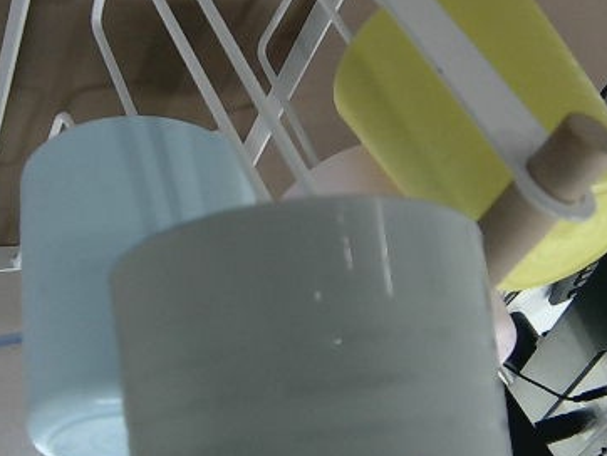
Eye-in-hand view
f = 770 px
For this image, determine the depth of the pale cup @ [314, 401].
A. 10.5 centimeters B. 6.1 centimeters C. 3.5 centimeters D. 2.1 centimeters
A
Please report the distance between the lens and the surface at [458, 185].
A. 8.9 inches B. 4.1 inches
A
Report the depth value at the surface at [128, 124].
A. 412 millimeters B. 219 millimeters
B
